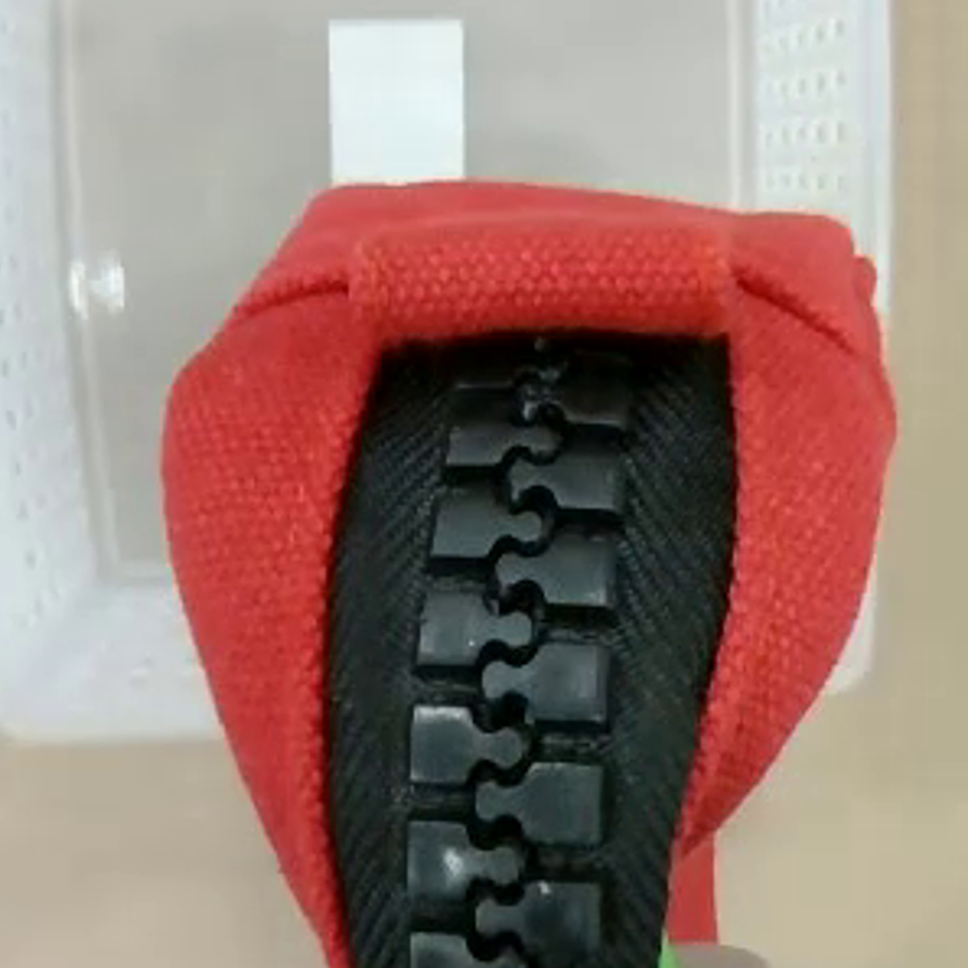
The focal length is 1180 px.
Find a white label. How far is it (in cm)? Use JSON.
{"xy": [396, 70], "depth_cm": 29.6}
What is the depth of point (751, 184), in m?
0.31
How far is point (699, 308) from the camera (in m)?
0.09
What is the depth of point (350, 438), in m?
0.08
